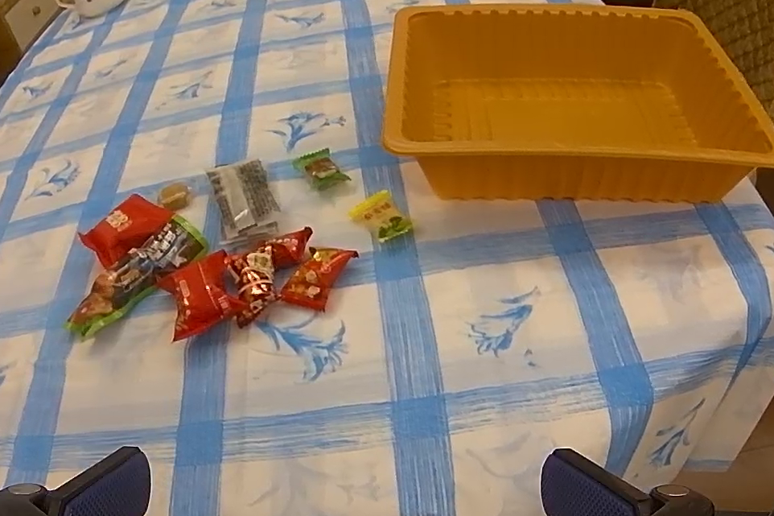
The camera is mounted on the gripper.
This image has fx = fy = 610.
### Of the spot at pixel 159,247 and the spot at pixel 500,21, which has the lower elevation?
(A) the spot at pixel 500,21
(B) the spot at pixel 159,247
(B)

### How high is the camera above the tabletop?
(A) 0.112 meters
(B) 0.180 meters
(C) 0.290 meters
(C)

